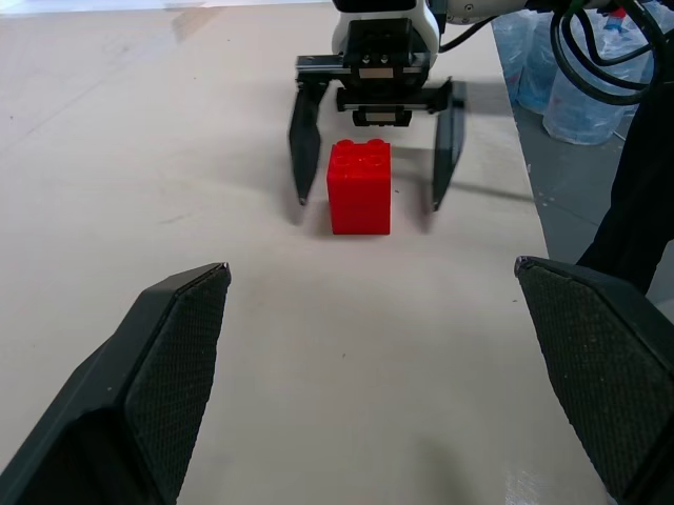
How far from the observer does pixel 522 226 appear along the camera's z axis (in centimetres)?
22.0

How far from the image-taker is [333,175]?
0.650 ft

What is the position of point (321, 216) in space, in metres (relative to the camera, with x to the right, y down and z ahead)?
(-0.008, -0.020, 0.235)

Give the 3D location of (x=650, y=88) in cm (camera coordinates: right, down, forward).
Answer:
(16.7, -8.7, 21.8)

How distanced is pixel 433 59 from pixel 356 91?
0.048m

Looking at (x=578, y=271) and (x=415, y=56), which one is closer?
(x=578, y=271)

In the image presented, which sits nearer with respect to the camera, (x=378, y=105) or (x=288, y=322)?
(x=288, y=322)

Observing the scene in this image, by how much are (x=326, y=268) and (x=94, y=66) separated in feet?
1.359

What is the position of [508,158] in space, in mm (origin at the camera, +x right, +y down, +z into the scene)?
(111, -60, 266)

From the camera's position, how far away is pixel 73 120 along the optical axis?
0.354 metres

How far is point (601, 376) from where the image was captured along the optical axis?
0.069 m

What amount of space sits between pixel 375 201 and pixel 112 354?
0.155m

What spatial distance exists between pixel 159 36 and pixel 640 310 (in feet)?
1.934

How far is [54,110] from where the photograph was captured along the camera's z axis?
0.372 m

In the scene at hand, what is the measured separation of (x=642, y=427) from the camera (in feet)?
0.200

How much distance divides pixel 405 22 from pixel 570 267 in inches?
7.28

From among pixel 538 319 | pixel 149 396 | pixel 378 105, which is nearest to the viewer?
pixel 149 396

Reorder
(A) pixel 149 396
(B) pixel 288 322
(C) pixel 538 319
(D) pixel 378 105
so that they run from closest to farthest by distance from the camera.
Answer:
(A) pixel 149 396 < (C) pixel 538 319 < (B) pixel 288 322 < (D) pixel 378 105

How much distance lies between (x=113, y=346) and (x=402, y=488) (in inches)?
4.26

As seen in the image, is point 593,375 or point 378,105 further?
point 378,105

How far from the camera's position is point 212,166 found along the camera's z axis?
28.0 centimetres

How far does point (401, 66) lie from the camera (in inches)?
8.81

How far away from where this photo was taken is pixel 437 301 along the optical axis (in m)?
0.187
